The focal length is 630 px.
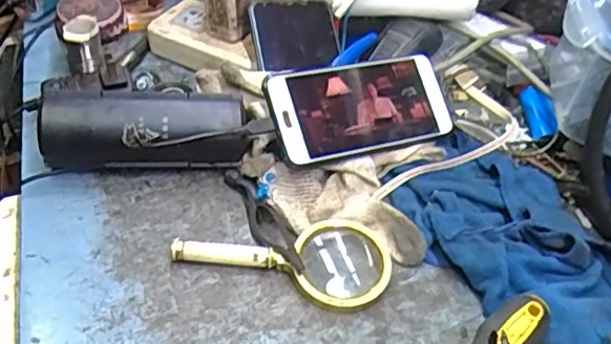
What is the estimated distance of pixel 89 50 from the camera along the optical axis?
519 mm

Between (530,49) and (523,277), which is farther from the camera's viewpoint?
(530,49)

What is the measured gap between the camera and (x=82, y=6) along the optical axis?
1.787 ft

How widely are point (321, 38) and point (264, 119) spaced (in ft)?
0.375

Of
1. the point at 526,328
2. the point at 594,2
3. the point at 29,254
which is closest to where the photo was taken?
the point at 526,328

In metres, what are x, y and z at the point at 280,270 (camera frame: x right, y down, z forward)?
(-0.017, 0.069, 0.440)

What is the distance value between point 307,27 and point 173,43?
0.418 feet

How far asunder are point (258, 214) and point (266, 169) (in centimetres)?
3.8

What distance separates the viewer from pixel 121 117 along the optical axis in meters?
0.461

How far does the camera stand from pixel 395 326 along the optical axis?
421 mm

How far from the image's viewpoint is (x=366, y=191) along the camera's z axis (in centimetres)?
48.5

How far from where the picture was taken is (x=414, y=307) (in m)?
0.432

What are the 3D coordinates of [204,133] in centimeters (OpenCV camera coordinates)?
(-7.5, -2.8, 46.6)

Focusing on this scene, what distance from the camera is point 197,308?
414mm

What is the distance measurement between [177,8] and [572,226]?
0.404 meters

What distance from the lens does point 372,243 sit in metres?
0.451

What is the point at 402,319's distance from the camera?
0.424 meters

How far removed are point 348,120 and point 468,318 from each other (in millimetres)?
176

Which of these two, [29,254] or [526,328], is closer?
[526,328]

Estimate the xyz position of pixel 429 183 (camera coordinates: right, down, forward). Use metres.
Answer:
(0.099, 0.009, 0.498)

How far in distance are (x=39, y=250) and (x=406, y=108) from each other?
301mm

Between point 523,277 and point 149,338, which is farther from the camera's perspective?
point 523,277

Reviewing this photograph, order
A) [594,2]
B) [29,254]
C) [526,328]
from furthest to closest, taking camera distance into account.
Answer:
[594,2] → [29,254] → [526,328]
